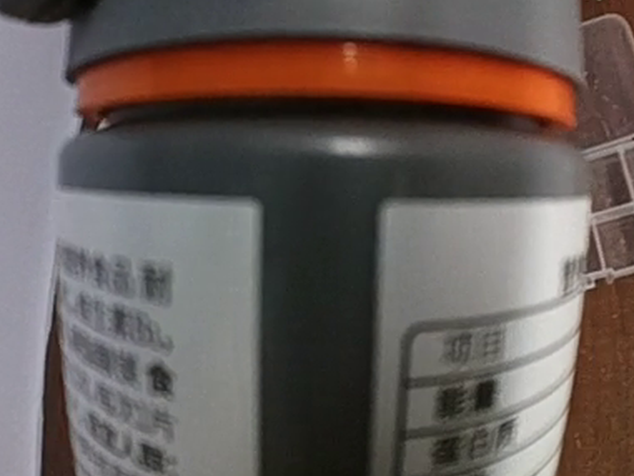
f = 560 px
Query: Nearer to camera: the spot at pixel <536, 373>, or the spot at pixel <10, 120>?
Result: The spot at pixel <536, 373>
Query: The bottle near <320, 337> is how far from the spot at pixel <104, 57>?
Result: 3.4 centimetres
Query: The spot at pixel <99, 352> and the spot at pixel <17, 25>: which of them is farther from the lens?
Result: The spot at pixel <17, 25>
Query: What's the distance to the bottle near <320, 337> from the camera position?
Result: 4.4 centimetres
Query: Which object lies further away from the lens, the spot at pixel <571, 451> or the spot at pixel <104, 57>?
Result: The spot at pixel <571, 451>
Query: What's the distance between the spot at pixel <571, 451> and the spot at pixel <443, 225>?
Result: 27.2 centimetres
